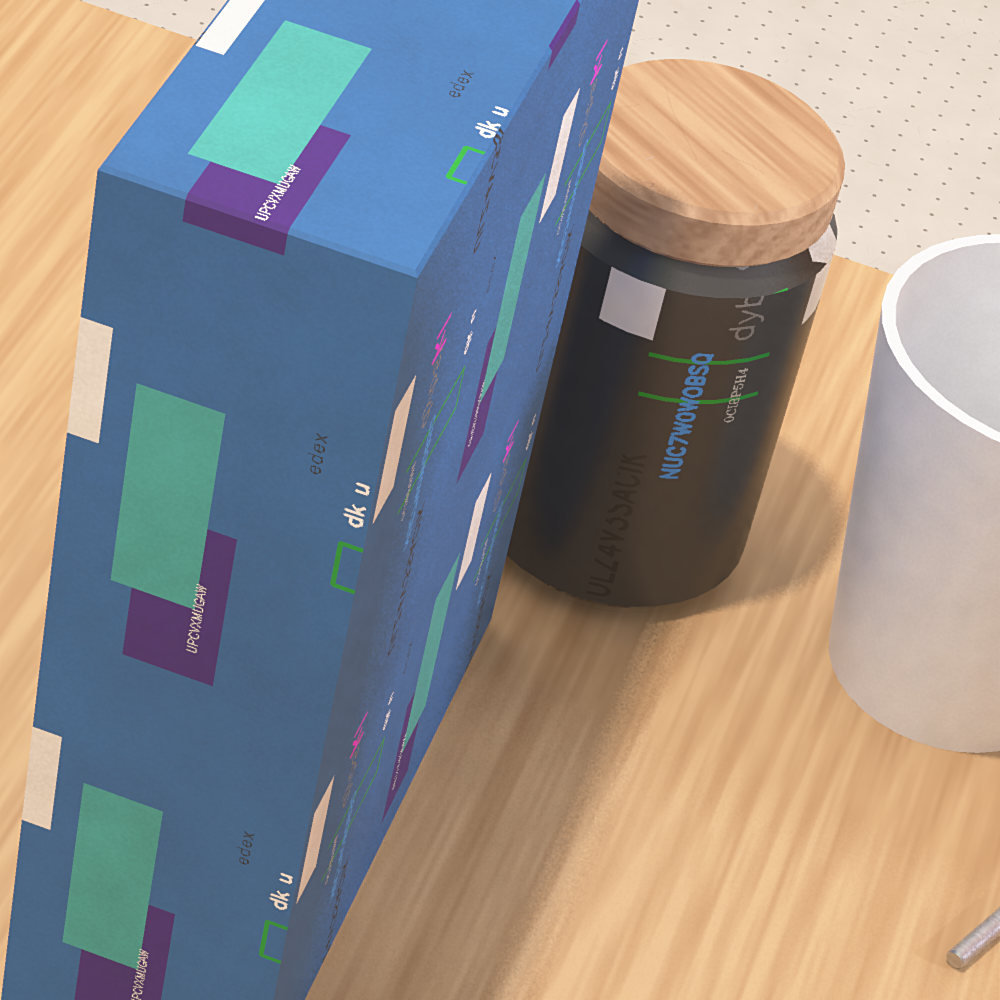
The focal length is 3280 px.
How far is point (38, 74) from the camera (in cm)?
91.0
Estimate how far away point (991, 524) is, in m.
0.714
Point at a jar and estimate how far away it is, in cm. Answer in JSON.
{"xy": [679, 335], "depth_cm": 72.5}
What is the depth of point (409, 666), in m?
0.663
